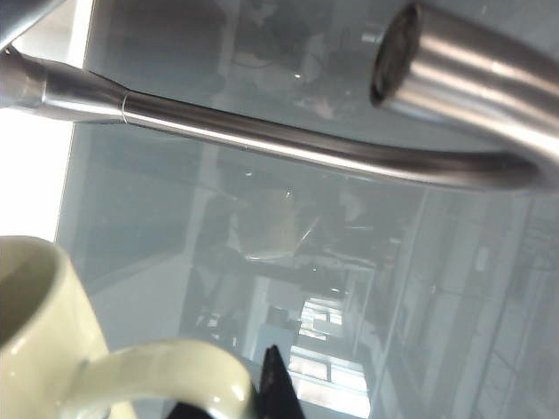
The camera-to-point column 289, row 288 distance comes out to 369 mm.
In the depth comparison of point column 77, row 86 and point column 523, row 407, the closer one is point column 77, row 86.
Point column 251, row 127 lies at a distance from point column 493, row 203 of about 219 mm.
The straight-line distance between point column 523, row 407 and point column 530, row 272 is 125 mm.
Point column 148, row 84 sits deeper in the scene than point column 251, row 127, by 85 mm.
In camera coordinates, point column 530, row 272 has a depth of 347 mm.
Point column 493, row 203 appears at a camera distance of 343 mm.
